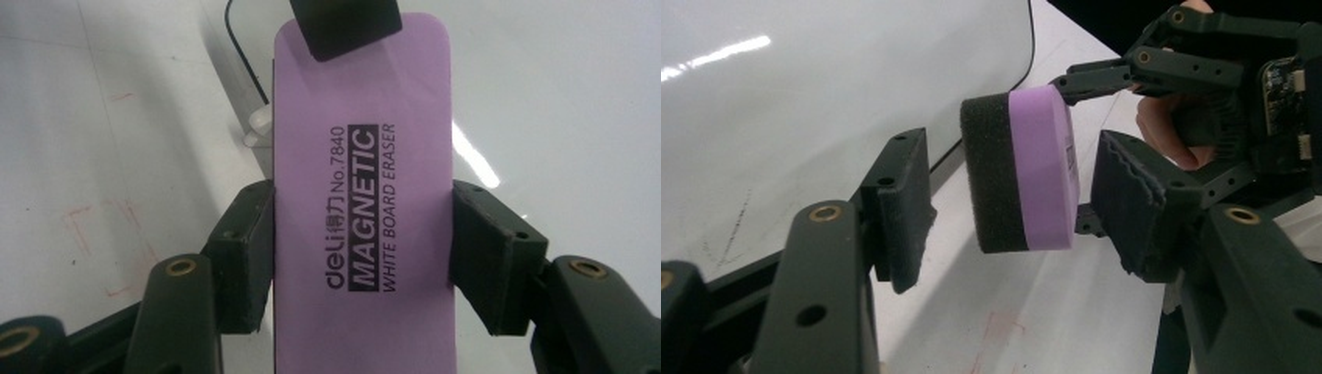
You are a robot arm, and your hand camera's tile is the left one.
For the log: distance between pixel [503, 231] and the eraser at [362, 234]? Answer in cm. ~3.4 cm
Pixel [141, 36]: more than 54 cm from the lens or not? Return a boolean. false
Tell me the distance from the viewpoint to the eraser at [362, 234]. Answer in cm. ~8.8 cm
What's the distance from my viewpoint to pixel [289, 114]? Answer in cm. ~8.9 cm
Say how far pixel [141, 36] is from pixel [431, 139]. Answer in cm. ~23.7 cm
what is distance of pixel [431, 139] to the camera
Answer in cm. ~8.6 cm
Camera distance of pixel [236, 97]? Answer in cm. ~25.0 cm
